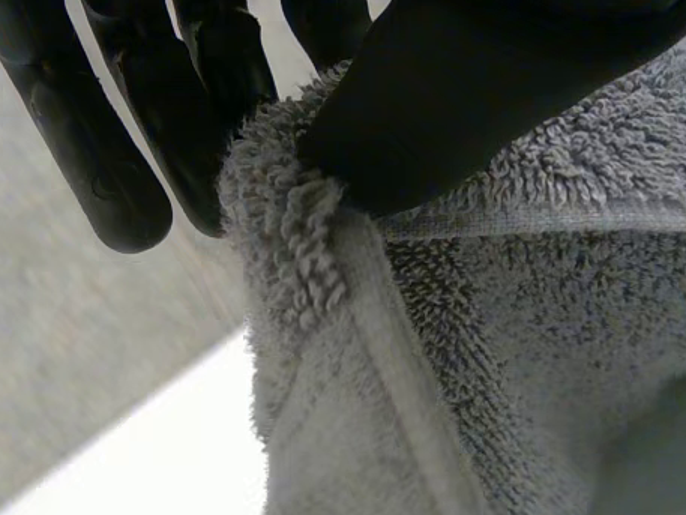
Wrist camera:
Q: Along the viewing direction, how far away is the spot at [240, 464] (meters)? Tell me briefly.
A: From where the picture was taken, the spot at [240, 464] is about 0.448 m away.
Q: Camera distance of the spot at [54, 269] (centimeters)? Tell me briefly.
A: The z-distance from the camera to the spot at [54, 269] is 62.9 cm.
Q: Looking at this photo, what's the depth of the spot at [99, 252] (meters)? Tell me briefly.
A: The depth of the spot at [99, 252] is 0.652 m.
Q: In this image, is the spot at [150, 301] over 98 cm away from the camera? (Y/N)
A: N.
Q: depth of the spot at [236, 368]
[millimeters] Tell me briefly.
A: Along the camera's viewing axis, the spot at [236, 368] is 631 mm out.
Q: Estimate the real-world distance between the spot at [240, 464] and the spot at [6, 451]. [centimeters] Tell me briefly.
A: Going straight from the spot at [240, 464] to the spot at [6, 451] covers 33.2 cm.
